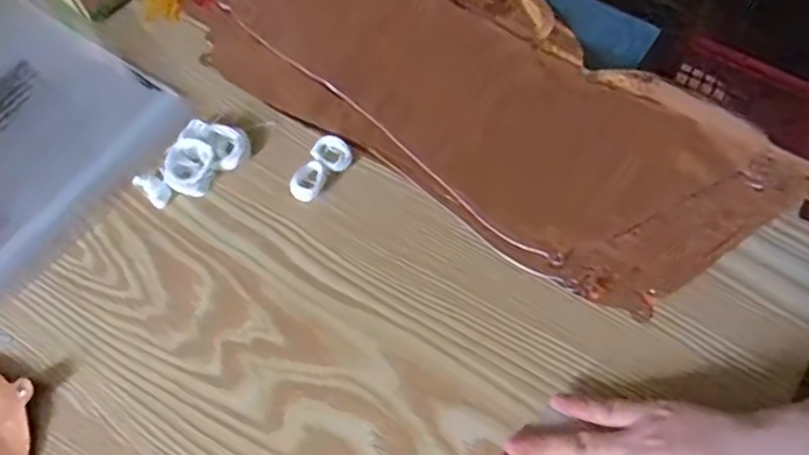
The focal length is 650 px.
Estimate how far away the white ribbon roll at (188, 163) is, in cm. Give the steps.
Opposite edges: (189, 138), (189, 197)
Physical size ≈ 4.1 cm
Apparent size = 197 - 138 = 59 px
Depth = focal length × physical size / apparent size = 650 × 4.1 / 59 = 45.2 cm
